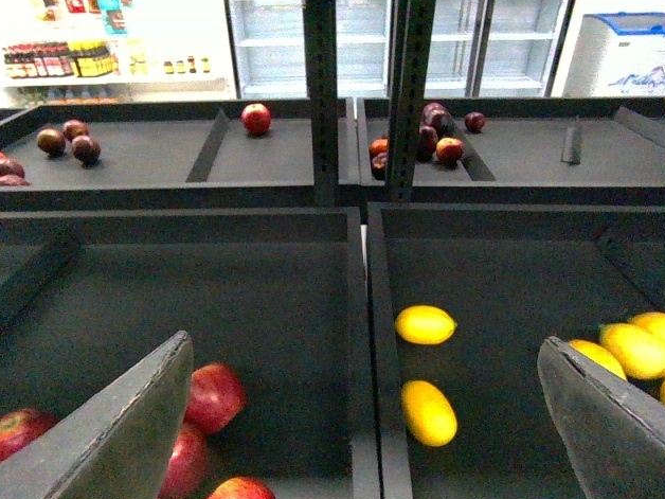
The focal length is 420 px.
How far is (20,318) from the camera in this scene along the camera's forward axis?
2.291 feet

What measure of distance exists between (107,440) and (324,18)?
2.456 ft

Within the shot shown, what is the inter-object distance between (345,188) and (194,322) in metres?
0.44

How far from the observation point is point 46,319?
0.70 meters

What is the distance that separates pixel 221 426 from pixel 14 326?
438 mm

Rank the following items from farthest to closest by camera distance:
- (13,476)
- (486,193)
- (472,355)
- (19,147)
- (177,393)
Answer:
(19,147), (486,193), (472,355), (177,393), (13,476)

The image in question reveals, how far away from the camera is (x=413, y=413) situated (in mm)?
495

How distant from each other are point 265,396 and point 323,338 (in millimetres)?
134

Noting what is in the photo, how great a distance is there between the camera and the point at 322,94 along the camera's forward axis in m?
0.77

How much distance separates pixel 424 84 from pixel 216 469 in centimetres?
67.1

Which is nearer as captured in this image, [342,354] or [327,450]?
[327,450]

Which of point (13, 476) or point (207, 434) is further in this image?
point (207, 434)

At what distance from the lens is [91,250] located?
86.1 centimetres

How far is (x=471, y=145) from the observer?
1.23 m

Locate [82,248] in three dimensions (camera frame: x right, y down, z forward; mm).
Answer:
(-521, -2, 869)

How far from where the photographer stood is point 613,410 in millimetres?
76

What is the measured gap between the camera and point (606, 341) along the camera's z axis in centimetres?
59.5

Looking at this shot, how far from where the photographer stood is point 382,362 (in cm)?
52.3

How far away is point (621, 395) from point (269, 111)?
1.48 metres

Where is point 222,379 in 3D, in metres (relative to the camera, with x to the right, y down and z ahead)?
(-0.133, 0.158, 0.509)

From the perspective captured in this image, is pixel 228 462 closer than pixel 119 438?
No

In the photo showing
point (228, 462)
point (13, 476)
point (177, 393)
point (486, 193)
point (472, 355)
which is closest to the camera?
point (13, 476)

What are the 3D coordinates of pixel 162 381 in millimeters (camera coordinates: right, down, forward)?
(-33, 26, 82)
